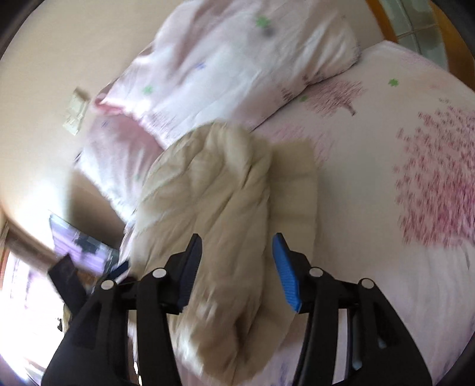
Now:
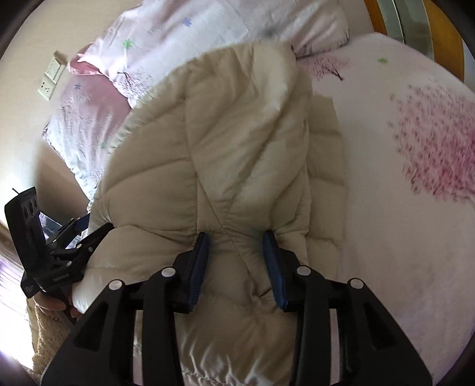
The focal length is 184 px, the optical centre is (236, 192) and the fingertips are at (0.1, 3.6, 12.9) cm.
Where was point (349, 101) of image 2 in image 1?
[358, 142]
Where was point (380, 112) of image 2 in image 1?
[387, 156]
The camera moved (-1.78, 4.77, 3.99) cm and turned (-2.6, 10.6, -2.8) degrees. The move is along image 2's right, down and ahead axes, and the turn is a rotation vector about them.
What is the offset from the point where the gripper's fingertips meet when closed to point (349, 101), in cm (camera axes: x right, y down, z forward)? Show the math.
Same point in image 1: (358, 142)
Lens distortion: too large to triangulate
Estimated depth ~ 17.9 cm
Right of the camera ~ 14.4 cm
Down from the camera ~ -11.7 cm
Offset = (right, down, depth) - fingertips = (14.4, -11.7, 17.9) - (0.1, 3.6, 12.9) = (14.3, -15.3, 5.0) cm
Between the fingers? no
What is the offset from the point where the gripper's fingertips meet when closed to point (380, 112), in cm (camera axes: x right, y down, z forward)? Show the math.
Same point in image 1: (387, 156)
Lens distortion: too large to triangulate
Estimated depth ~ 14.7 cm
Right of the camera ~ 16.7 cm
Down from the camera ~ -9.2 cm
Offset = (right, down, depth) - fingertips = (16.7, -9.2, 14.7) - (0.1, 3.6, 12.9) = (16.6, -12.8, 1.8) cm
Between the fingers? no
